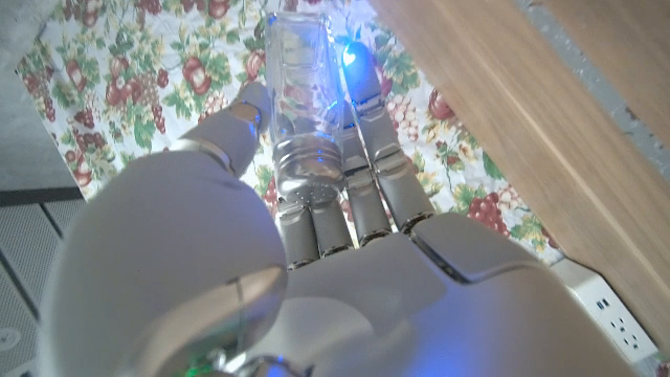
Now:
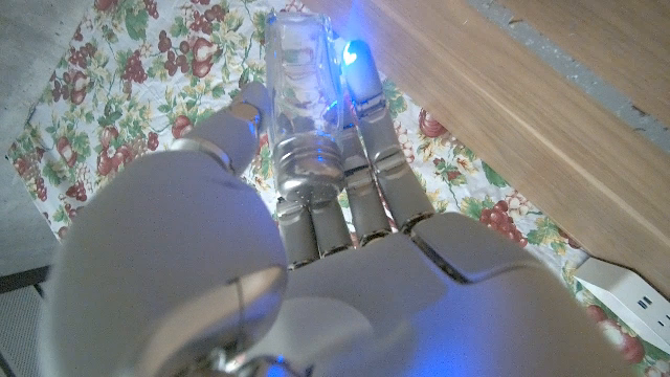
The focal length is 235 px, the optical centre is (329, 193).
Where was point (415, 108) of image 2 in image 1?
[427, 86]
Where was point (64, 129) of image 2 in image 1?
[74, 51]
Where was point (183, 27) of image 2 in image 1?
out of view
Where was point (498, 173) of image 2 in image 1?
[497, 165]
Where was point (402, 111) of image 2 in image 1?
[414, 87]
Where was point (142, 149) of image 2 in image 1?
[152, 85]
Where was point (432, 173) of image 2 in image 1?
[433, 155]
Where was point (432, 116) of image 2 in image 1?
[443, 98]
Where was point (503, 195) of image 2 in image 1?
[496, 187]
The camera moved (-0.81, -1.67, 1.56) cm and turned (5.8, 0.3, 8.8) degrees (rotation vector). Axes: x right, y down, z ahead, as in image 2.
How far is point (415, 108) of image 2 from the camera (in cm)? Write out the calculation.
In image 1: (427, 86)
Lens distortion: small, but non-square pixels can throw off triangulation
Estimated depth ≈ 47.2 cm
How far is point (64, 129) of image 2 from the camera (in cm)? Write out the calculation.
In image 1: (74, 51)
Lens distortion: small, but non-square pixels can throw off triangulation
Estimated depth ≈ 68.0 cm
